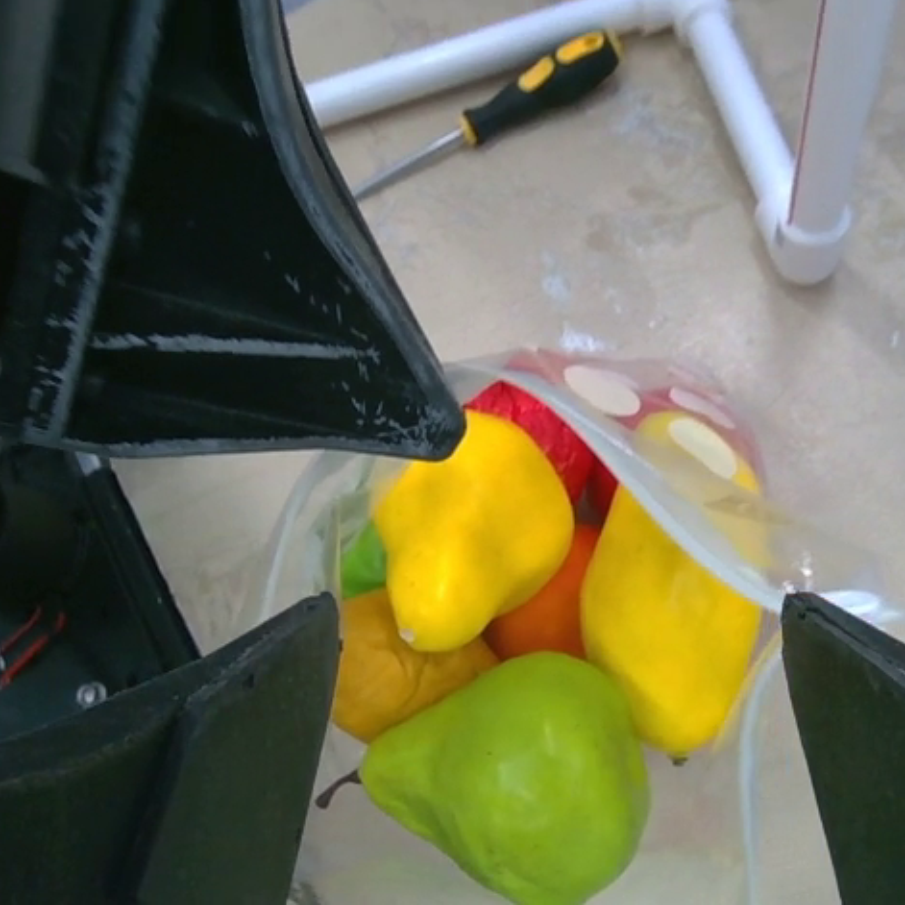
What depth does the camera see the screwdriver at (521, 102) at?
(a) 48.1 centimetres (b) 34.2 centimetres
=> (a)
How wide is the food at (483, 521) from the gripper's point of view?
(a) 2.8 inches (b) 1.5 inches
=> (a)
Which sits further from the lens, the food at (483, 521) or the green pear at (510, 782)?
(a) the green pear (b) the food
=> (b)
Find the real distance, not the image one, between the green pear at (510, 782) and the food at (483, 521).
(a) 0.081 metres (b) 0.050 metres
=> (a)
